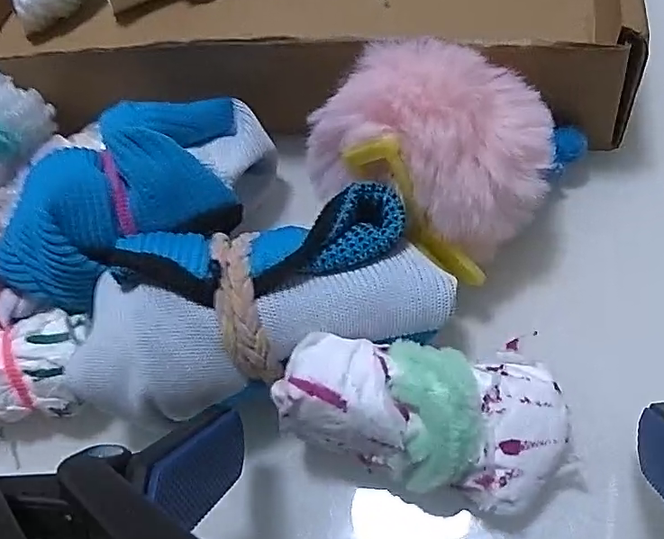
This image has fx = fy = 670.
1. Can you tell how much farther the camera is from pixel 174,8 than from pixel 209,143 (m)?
0.089
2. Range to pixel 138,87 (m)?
0.223
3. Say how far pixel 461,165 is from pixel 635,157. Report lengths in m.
0.083
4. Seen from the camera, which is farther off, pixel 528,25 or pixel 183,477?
pixel 528,25
